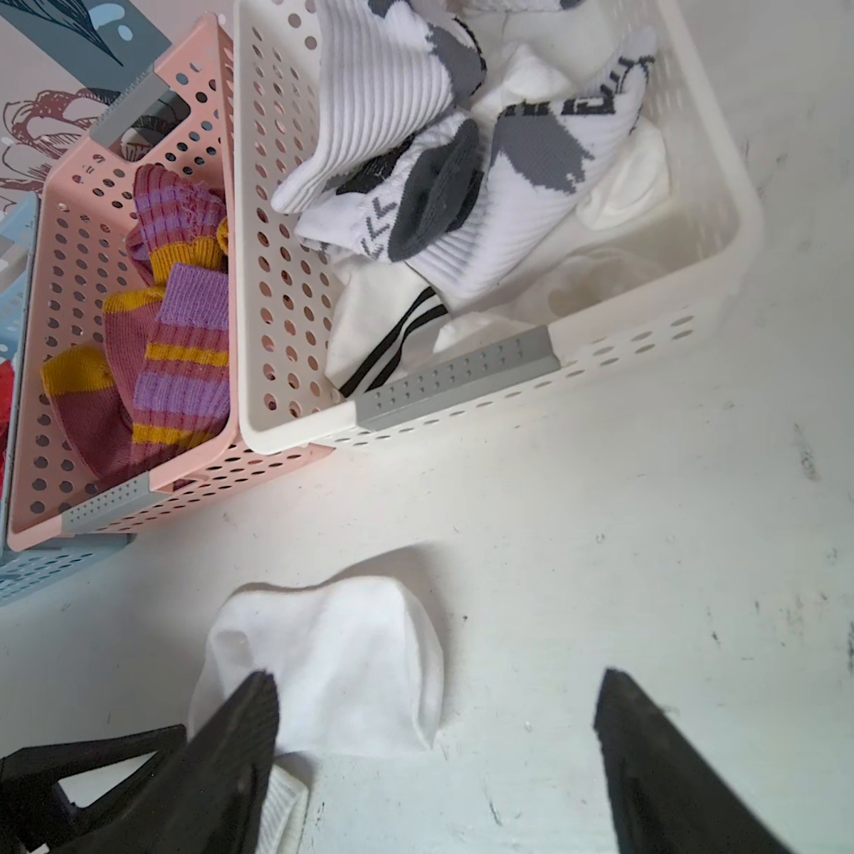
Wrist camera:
Which side of the white grey-marked sock located at [556, 144] is its far side from the gripper, left or right, as the camera sees it?
Options: left | right
Answer:
right
If someone named the wrong side of the grey-patched sock located at [409, 193] for the white grey-marked sock located at [556, 144] from the camera's view, which side would the error say: right or left?
Options: right | left
Answer:
left
